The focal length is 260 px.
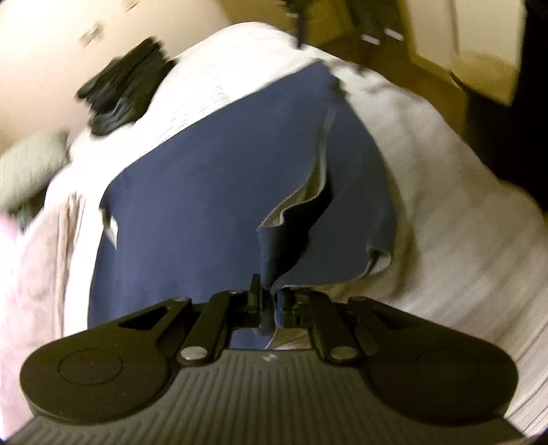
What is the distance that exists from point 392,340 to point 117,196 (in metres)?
0.440

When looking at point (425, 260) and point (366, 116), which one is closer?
point (425, 260)

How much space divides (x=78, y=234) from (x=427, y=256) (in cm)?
59.3

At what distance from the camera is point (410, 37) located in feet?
3.184

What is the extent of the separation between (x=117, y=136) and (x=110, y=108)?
0.161 metres

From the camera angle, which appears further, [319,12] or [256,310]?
[319,12]

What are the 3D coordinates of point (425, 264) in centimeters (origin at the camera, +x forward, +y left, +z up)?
(16.7, -11.4, -2.9)

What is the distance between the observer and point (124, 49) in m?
1.323

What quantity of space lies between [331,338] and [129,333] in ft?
0.198

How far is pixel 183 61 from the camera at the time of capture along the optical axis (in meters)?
0.708

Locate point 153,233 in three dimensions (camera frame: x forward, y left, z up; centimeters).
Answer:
(29.4, 14.8, -1.0)

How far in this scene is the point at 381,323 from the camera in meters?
0.072

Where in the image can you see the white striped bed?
[445,218]

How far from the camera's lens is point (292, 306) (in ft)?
0.337

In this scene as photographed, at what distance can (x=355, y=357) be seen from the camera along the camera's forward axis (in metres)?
0.058

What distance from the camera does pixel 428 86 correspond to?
3.346 ft

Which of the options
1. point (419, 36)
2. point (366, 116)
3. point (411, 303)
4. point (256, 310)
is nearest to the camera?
point (256, 310)

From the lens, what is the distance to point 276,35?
50.7cm
